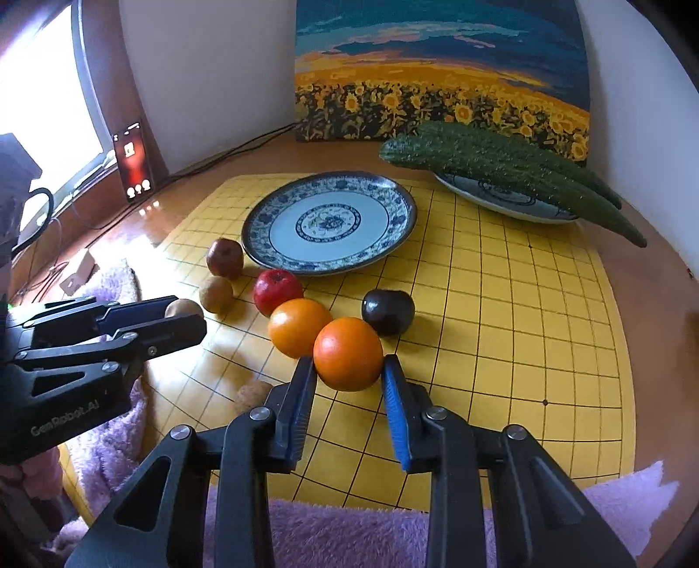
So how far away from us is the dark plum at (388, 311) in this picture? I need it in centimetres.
It's about 13.8 centimetres away.
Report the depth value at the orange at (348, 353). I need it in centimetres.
The camera is 10.5 centimetres from the orange at (348, 353).
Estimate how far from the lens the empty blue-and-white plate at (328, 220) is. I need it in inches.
Looks like 8.9 inches.
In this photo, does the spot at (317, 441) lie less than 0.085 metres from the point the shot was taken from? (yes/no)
no
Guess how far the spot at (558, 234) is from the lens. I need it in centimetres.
It's 19.7 centimetres away.
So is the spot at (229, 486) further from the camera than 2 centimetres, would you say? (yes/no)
yes
